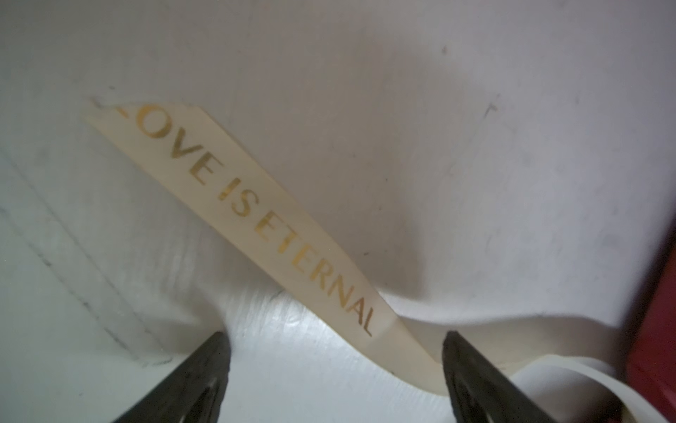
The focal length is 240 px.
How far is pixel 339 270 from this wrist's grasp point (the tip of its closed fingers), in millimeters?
28

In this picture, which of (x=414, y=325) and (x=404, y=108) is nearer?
(x=404, y=108)

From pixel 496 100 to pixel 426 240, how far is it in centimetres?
5.8

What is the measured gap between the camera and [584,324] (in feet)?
0.44

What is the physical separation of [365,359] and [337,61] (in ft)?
0.39

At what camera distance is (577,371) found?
0.14 meters

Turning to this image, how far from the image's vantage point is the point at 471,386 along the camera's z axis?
73mm

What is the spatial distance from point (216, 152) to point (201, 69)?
0.077 ft

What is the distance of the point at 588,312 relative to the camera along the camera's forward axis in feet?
0.43

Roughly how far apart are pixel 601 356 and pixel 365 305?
0.16 m

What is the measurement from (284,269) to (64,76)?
3.36 inches

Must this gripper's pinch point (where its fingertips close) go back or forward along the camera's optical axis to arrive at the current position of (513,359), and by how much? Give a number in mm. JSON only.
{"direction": "forward", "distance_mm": 38}

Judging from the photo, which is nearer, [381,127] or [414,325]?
[381,127]

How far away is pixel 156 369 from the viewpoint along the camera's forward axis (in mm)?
95

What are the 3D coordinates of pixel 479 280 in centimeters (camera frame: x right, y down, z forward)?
(6.8, 3.1, 11.3)

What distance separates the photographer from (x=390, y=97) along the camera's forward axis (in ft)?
0.28

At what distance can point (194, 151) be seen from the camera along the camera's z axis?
7.8 cm

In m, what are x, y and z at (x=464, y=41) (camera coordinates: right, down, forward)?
(0.046, -0.057, 0.084)

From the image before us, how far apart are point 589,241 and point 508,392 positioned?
103 mm

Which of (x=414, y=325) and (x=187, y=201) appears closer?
(x=187, y=201)

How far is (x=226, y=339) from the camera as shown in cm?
9.3

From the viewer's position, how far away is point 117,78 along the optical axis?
6.9cm

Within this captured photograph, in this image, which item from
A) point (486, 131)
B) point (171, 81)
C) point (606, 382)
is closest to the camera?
point (171, 81)

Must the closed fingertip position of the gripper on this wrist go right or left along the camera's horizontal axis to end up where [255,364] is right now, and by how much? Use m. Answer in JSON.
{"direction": "left", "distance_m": 0.035}

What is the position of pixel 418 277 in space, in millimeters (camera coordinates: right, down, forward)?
(37, 28, 107)

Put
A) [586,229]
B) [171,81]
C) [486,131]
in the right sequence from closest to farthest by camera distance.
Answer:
[171,81]
[486,131]
[586,229]

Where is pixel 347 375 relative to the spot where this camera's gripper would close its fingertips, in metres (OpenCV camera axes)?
(0.006, 0.024, 0.020)
